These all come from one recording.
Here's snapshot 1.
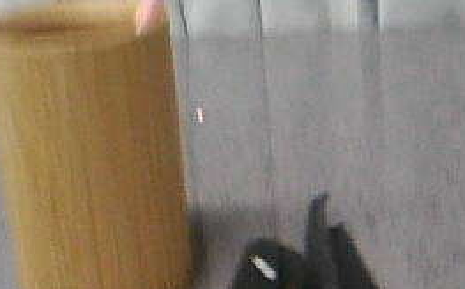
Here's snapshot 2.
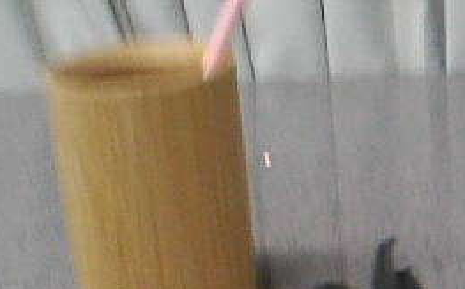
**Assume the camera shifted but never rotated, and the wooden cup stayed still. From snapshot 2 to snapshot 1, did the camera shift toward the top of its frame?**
no

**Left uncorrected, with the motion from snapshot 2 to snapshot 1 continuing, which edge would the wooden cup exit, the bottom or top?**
top

